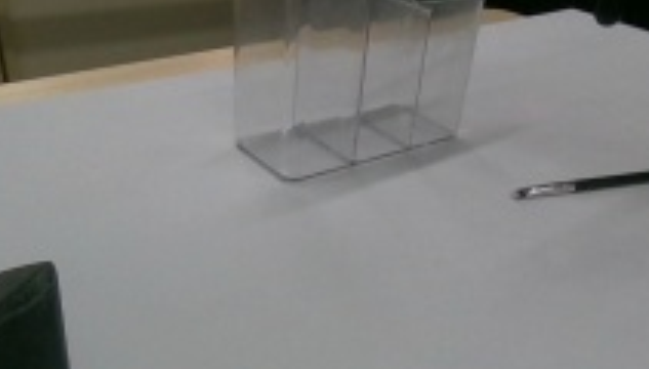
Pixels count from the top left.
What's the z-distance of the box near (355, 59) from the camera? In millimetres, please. Its depth is about 332 millimetres.
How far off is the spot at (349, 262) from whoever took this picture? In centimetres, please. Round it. Depth: 29 centimetres.
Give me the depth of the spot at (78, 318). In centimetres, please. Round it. Around 24 centimetres.
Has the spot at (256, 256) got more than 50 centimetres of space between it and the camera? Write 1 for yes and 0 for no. 0
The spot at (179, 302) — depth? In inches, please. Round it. Looks like 10 inches.
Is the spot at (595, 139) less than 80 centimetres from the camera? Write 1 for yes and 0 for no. 1
